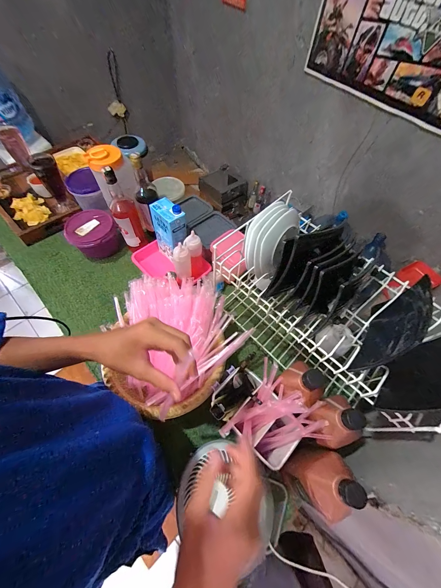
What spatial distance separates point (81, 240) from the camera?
73.4cm

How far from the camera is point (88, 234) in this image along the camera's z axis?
0.734 m

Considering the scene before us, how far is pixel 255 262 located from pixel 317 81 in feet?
4.985

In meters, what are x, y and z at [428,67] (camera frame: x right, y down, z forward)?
(0.862, -0.940, 0.975)

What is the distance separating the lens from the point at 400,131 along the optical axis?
3.838 ft

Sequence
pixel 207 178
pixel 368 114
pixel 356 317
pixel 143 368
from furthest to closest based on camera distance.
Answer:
pixel 207 178, pixel 368 114, pixel 356 317, pixel 143 368

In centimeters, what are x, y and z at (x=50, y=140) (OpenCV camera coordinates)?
(-121.2, -109.2, 167.5)

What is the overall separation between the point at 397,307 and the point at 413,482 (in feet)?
0.901

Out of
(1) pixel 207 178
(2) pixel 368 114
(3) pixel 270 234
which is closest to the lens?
(3) pixel 270 234

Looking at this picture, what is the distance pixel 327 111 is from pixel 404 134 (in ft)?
1.511

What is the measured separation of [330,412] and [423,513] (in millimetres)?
145

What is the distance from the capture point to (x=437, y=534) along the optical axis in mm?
252

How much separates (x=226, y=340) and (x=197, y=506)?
32.1 cm

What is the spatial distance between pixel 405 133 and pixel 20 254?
1.766 metres

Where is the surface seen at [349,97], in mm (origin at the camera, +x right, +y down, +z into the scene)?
(686, -1045, 1249)

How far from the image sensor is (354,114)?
1.277m

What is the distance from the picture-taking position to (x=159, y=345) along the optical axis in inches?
10.18

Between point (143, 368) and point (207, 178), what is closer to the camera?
point (143, 368)

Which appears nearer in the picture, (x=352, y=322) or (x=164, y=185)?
(x=352, y=322)

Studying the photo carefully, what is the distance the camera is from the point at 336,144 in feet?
4.649

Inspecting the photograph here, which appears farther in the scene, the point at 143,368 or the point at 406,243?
the point at 406,243

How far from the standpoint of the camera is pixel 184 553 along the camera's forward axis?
205 millimetres

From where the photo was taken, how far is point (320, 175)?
1.550 m
